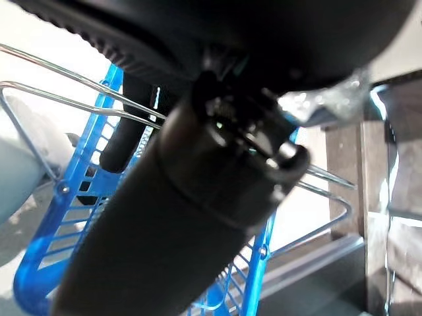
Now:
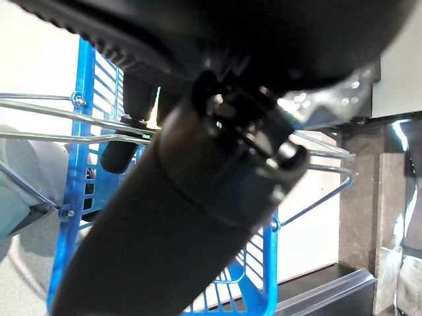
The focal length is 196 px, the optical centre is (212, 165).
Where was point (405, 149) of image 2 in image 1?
[383, 117]
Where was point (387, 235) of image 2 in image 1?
[373, 200]
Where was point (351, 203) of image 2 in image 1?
[338, 173]
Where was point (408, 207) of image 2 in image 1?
[391, 172]
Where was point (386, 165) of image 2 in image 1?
[367, 133]
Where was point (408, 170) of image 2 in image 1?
[388, 137]
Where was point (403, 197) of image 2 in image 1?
[386, 163]
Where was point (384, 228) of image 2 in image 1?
[370, 193]
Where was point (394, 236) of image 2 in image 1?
[380, 201]
